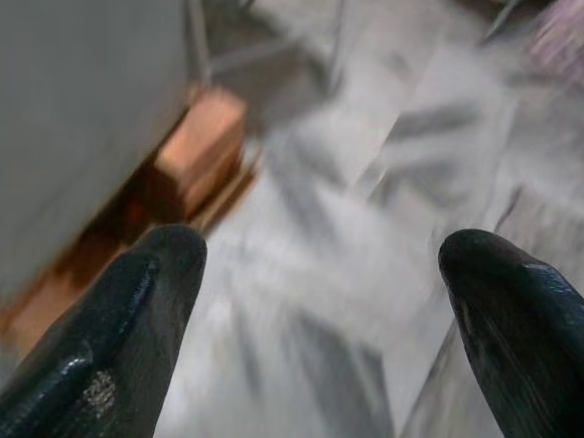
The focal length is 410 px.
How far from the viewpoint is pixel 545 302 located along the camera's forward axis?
0.217 ft

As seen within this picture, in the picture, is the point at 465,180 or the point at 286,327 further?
the point at 465,180

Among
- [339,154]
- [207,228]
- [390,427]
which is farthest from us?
[339,154]

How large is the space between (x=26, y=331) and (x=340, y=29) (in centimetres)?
93.5

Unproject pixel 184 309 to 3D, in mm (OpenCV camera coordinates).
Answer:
(-23, 20, 88)

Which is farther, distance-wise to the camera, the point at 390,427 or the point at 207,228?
the point at 207,228

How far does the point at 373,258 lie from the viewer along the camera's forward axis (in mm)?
913

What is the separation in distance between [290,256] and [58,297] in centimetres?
44.2

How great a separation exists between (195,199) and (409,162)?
577mm

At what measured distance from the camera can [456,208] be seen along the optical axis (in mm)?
1025

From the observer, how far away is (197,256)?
0.096 meters

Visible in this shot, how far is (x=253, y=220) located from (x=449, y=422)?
563 mm

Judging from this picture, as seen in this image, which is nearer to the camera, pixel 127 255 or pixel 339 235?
pixel 127 255

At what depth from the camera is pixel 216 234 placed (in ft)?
2.864

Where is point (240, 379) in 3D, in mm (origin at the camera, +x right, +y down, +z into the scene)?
(-95, 294, 745)

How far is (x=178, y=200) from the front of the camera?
0.783 meters

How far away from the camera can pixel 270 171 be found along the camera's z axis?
0.973 meters

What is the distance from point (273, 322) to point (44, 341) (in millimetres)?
770

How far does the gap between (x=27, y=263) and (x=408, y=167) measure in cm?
86.4

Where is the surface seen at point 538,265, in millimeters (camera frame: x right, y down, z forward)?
(45, 9, 75)

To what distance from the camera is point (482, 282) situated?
81 millimetres

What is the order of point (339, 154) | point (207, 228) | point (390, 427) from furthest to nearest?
point (339, 154) → point (207, 228) → point (390, 427)

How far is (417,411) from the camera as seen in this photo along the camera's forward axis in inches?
30.68
